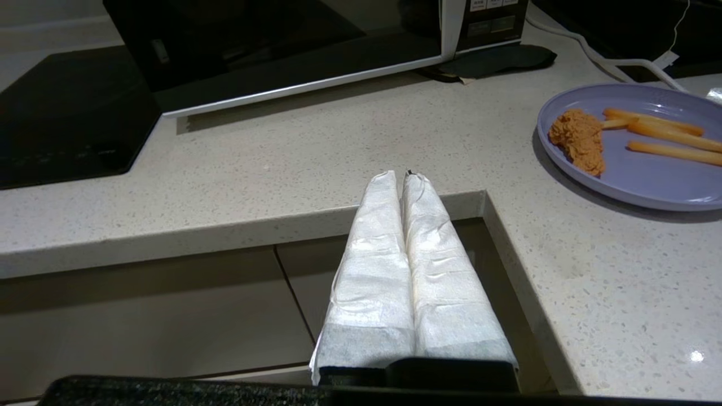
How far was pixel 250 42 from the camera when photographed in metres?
0.393

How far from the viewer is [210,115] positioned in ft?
1.508

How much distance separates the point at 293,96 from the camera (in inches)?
18.77

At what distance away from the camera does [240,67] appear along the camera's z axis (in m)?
0.407

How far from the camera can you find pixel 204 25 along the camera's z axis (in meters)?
0.370

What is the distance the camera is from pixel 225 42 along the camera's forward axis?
38.6 centimetres
